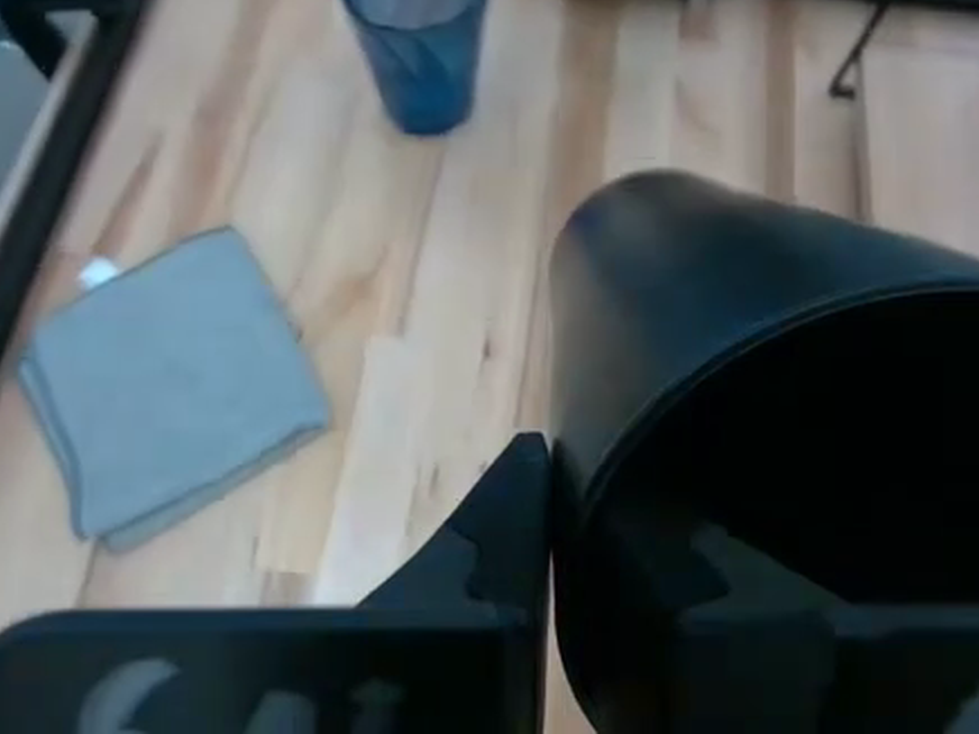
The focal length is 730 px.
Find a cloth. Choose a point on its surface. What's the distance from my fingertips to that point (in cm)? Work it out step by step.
Where the fingertips would meet: at (550, 464), depth ≈ 11.0 cm
Cloth: at (176, 387), depth ≈ 43.0 cm
Ahead = object depth - fingertip depth = 43.0 - 11.0 = 32.0 cm
Right of the fingertips ≈ -19.2 cm
Down from the fingertips ≈ 1.1 cm
Distance = √(ahead² + right² + down²) = √(32.0² + (-19.2)² + 1.1²) = 37.3 cm
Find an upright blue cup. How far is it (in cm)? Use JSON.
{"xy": [414, 32], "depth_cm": 41.7}
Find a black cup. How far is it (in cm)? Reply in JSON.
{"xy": [881, 443], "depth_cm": 13.2}
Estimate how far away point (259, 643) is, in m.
0.035
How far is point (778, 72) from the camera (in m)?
0.533
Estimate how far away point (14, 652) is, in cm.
3.5
